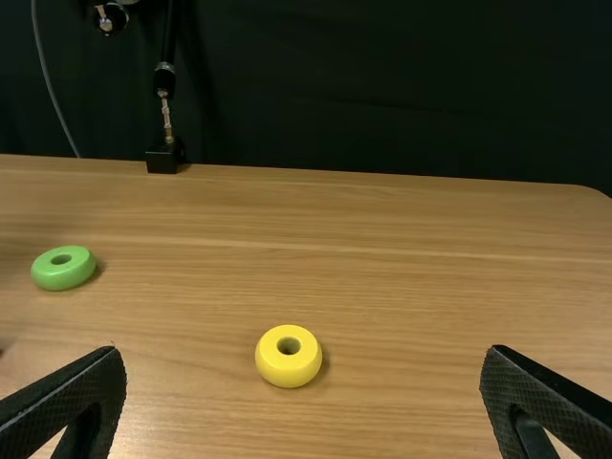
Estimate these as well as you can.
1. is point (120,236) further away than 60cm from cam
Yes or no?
No.
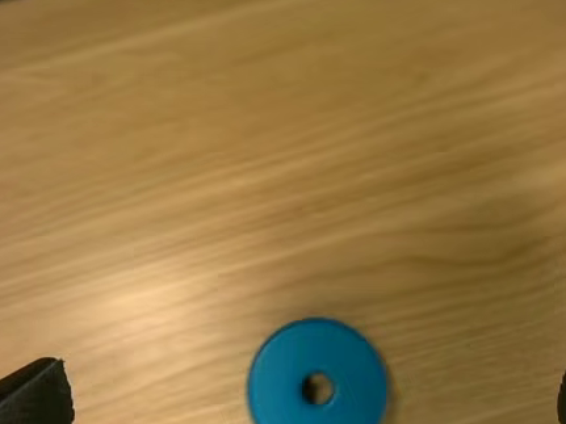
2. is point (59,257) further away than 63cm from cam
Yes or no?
No.
